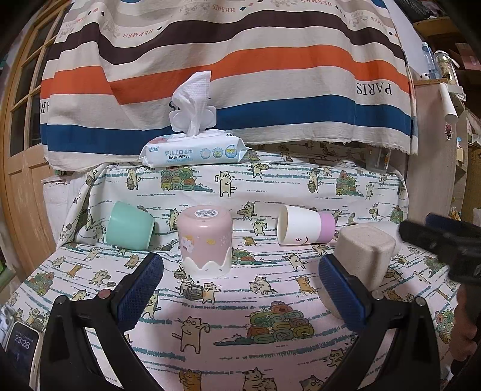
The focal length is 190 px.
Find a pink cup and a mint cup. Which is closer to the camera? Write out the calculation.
Pink cup: at (204, 227), depth: about 23.9 cm
Mint cup: at (131, 226), depth: about 30.4 cm
Compare the depths: 23.9 < 30.4
Answer: pink cup
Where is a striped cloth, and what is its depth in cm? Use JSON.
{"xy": [298, 69], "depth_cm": 34.5}
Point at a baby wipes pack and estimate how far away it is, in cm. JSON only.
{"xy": [197, 146], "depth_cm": 33.7}
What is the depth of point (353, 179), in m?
0.413
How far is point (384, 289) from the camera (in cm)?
19.9
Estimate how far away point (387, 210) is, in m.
0.464
